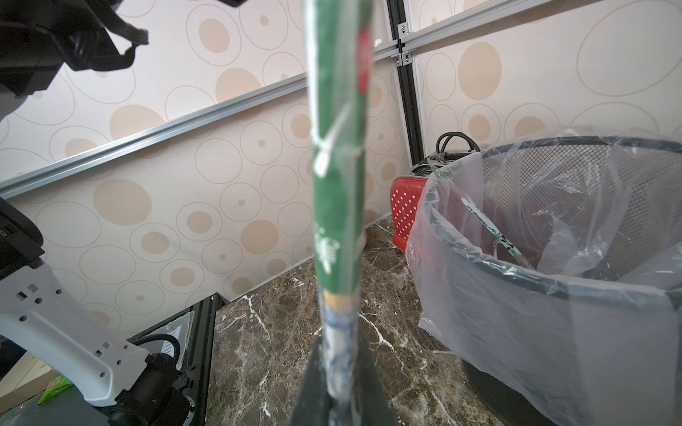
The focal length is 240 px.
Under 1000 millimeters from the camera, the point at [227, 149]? Yep
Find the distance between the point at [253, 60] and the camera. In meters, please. About 0.546 meters
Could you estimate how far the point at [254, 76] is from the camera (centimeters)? About 55.7 centimeters
